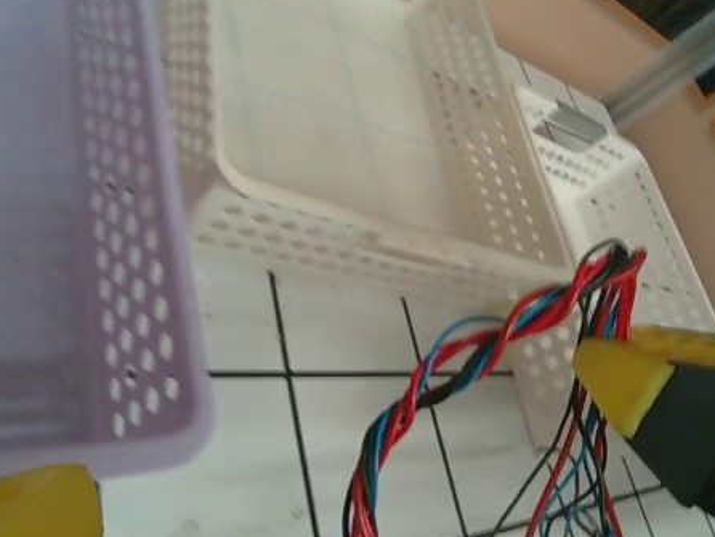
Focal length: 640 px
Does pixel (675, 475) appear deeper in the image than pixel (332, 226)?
No
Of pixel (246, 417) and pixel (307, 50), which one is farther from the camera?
Pixel (307, 50), I'd say.
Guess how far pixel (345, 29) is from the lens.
Around 53.0 centimetres.
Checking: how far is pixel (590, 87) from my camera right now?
I'd estimate 86.4 centimetres.
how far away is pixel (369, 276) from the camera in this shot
38.2 centimetres, roughly.
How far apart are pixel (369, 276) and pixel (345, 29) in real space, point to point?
It's about 25.3 centimetres.
